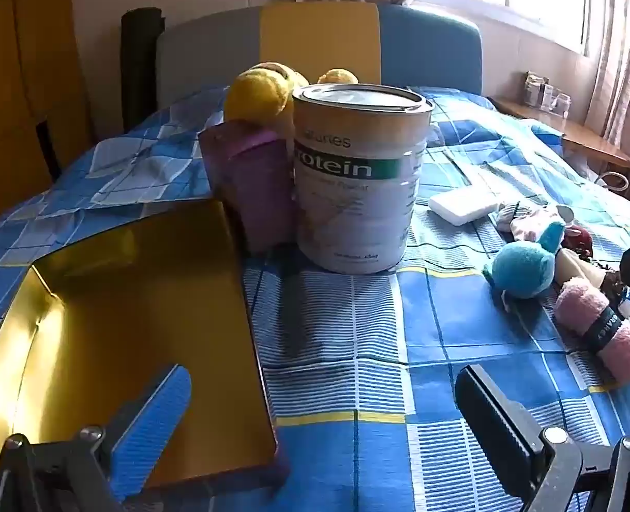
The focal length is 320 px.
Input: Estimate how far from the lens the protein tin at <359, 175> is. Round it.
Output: The depth of the protein tin at <359, 175> is 25 cm.
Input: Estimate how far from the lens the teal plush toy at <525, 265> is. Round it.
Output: The depth of the teal plush toy at <525, 265> is 25 cm.
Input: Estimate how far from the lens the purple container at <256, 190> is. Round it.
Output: The depth of the purple container at <256, 190> is 30 cm.
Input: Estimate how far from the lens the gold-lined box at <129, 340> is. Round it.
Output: The depth of the gold-lined box at <129, 340> is 25 cm.
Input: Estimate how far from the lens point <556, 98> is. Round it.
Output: The depth of point <556, 98> is 105 cm.
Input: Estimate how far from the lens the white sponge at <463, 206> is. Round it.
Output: The depth of the white sponge at <463, 206> is 39 cm.
